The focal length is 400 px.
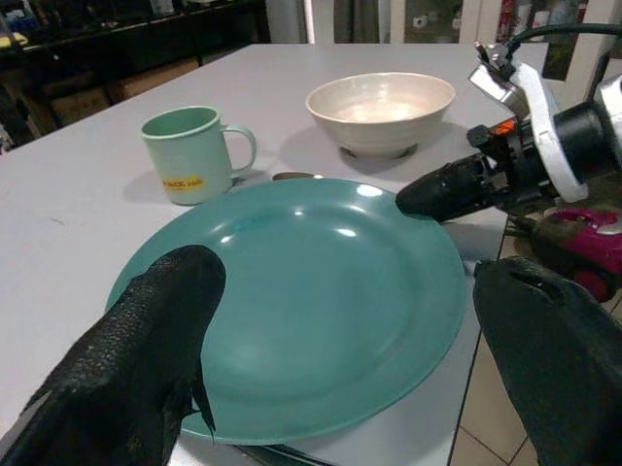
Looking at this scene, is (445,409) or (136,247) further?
(136,247)

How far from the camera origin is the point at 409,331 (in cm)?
23.0

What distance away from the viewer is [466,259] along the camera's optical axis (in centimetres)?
28.9

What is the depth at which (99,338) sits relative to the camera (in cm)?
6.1

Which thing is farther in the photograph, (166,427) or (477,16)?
(477,16)

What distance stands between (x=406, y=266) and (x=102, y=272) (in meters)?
0.251

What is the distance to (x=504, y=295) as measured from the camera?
0.085 m

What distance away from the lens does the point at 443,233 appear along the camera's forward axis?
0.907 ft

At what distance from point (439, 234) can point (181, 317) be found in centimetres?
23.5

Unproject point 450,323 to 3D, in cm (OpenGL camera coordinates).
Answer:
(7.7, -5.0, -21.6)

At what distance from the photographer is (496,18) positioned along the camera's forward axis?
3.809 ft

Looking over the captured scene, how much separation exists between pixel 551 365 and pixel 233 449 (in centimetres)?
18.2

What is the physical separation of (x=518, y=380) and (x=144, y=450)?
0.071 metres

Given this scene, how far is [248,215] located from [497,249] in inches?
7.93

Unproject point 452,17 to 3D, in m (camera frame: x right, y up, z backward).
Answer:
(0.450, 0.687, -1.235)

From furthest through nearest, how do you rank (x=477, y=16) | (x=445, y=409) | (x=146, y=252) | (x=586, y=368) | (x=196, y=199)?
(x=477, y=16) > (x=196, y=199) > (x=146, y=252) > (x=445, y=409) > (x=586, y=368)

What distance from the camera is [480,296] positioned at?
3.77 inches

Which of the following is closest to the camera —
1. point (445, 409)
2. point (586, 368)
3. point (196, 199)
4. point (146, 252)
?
point (586, 368)

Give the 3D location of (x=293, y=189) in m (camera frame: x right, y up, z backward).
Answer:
(-0.015, 0.038, -0.347)

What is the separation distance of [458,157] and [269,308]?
0.271 m

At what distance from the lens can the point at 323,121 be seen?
392 millimetres

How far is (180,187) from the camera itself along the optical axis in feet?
1.271

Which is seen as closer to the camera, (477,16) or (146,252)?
(146,252)
